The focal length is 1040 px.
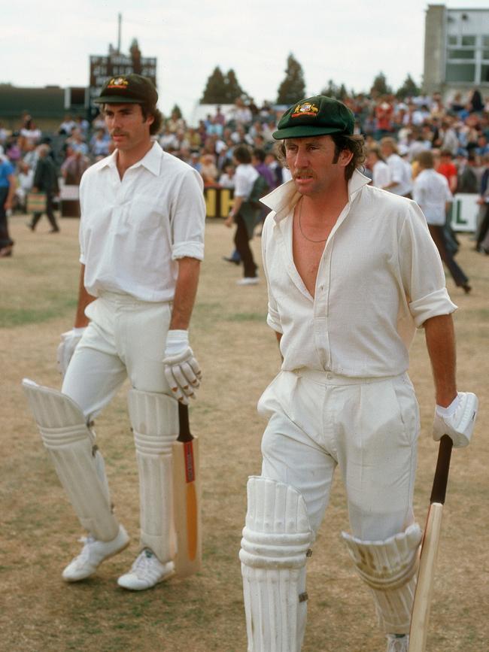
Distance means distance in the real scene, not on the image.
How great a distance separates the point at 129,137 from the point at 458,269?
961cm

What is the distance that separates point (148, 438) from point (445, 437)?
1.57 meters

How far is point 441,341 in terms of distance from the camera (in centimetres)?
344

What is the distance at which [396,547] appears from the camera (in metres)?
3.48

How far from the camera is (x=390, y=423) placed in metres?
3.42

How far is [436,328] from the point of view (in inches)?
135

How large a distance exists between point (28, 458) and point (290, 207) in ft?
11.2

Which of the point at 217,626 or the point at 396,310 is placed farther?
the point at 217,626

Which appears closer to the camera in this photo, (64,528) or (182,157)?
(64,528)

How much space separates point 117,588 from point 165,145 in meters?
29.0

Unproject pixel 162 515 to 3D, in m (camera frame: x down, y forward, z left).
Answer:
(0.86, 4.69, 0.37)

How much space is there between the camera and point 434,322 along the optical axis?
344 centimetres

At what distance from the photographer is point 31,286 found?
14.4 m

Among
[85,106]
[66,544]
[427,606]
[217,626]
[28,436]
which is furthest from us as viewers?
[85,106]

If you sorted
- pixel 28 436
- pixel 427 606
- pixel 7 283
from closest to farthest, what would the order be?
pixel 427 606
pixel 28 436
pixel 7 283

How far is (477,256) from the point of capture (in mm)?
18859

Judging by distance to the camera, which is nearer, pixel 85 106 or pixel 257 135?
pixel 257 135

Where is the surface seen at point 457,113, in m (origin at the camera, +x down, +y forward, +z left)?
(-6.93, 33.72, -6.94)

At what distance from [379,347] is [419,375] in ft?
18.3

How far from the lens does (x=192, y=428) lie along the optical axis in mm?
7180

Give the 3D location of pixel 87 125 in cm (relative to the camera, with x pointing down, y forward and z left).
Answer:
(-737, 3803, 575)

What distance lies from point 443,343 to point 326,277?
1.47 feet

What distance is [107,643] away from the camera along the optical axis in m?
4.07
